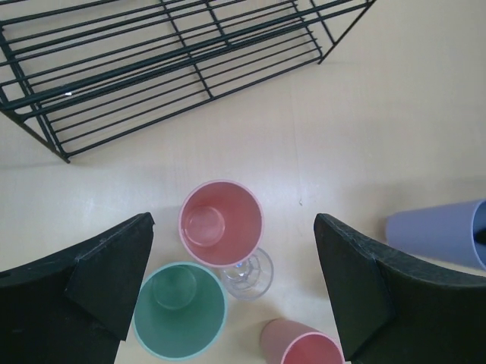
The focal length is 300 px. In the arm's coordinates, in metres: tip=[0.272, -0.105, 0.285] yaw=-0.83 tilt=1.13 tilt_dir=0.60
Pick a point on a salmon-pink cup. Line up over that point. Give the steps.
Salmon-pink cup: at (220, 216)
Spot straight below the gripper: (188, 239)
Error right in the image ~ 0.043 m
Error up in the image ~ 0.032 m
Image right, in the arm's axes = (cos(yaw), sin(yaw)) = (cos(-0.83), sin(-0.83)) = (0.675, -0.738)
Image up, in the arm's axes = (-sin(yaw), cos(yaw)) = (0.738, 0.675)
Move = error right * image right + error up * image up = 0.043 * (0.675, -0.738) + 0.032 * (0.738, 0.675) = (0.053, -0.010) m
Goal = tip + move = (0.272, -0.105) + (0.053, -0.010) = (0.325, -0.115) m
Length of the move = sqrt(0.053**2 + (-0.010)**2) = 0.054 m
Lined up already (within 0.02 m)? 0.054 >= 0.02, so no
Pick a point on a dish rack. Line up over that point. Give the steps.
Dish rack: at (117, 49)
Spot straight below the gripper: (188, 239)
Error right in the image ~ -0.110 m
Error up in the image ~ 0.265 m
Image right, in the arm's axes = (cos(yaw), sin(yaw)) = (cos(-0.83), sin(-0.83)) = (0.675, -0.738)
Image up, in the arm's axes = (-sin(yaw), cos(yaw)) = (0.738, 0.675)
Move = error right * image right + error up * image up = -0.110 * (0.675, -0.738) + 0.265 * (0.738, 0.675) = (0.121, 0.260) m
Goal = tip + move = (0.272, -0.105) + (0.121, 0.260) = (0.393, 0.155) m
Length of the move = sqrt(0.121**2 + 0.260**2) = 0.287 m
Lined up already (within 0.02 m)? 0.287 >= 0.02, so no
